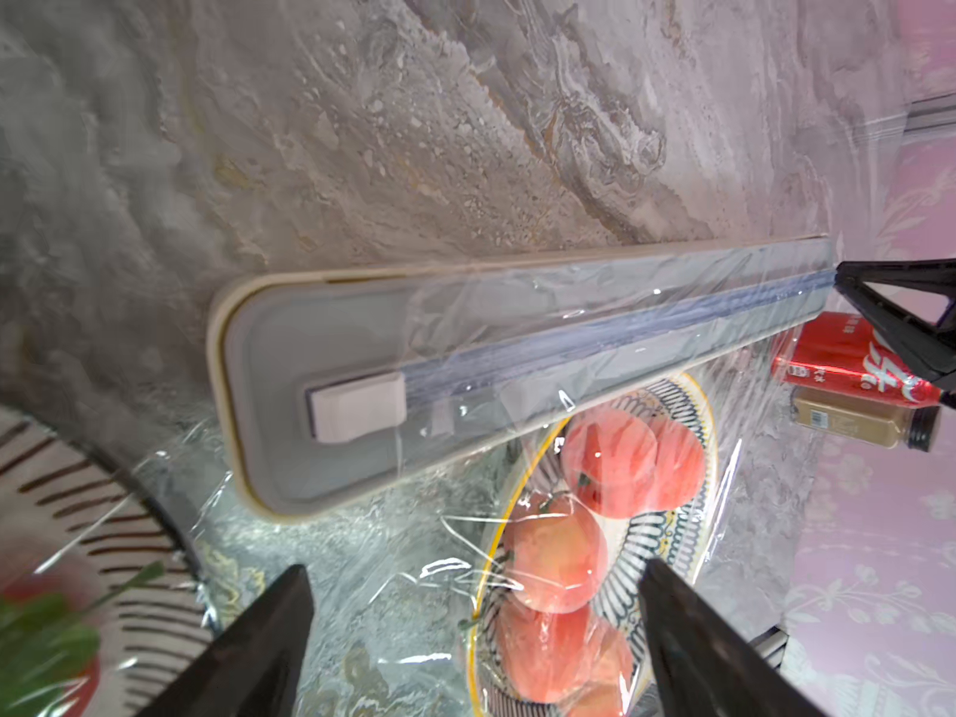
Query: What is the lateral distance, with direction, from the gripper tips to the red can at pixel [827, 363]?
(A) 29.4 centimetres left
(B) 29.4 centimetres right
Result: B
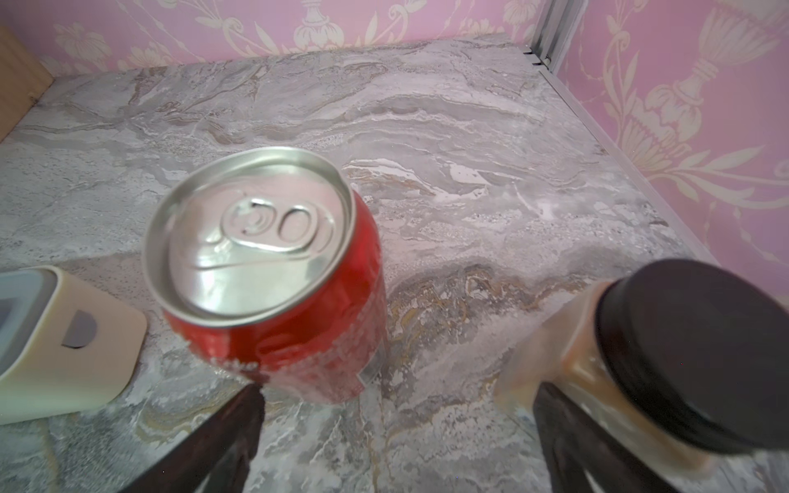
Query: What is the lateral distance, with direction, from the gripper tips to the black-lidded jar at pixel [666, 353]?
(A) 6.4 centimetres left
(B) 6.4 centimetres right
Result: B
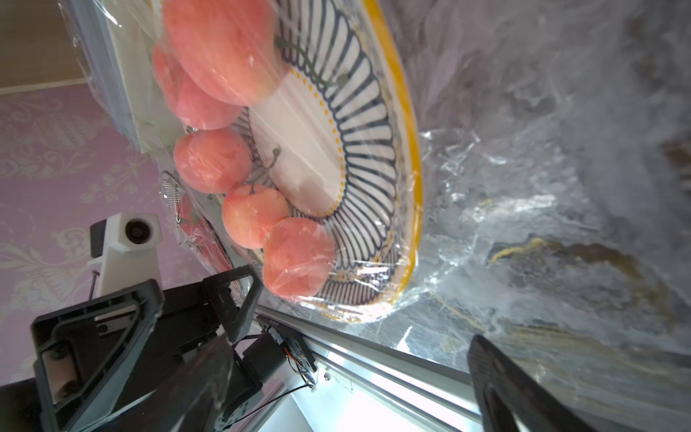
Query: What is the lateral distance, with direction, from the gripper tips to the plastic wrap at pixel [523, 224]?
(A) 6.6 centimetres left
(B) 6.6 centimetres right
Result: B
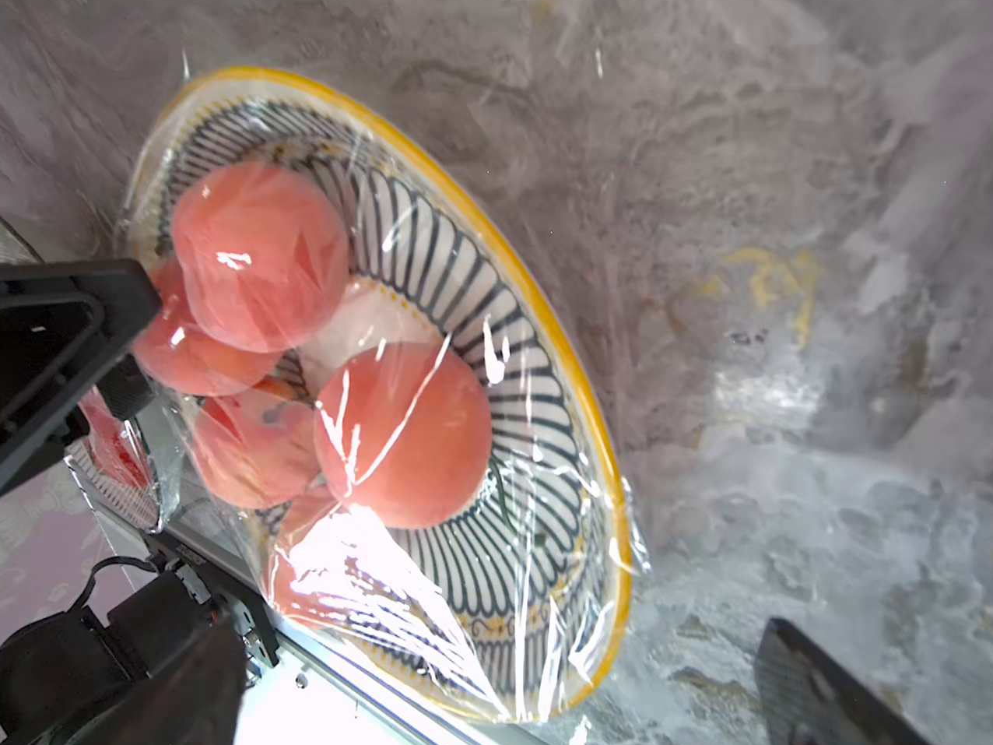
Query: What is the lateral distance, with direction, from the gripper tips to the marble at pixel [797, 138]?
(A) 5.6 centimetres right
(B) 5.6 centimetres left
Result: A
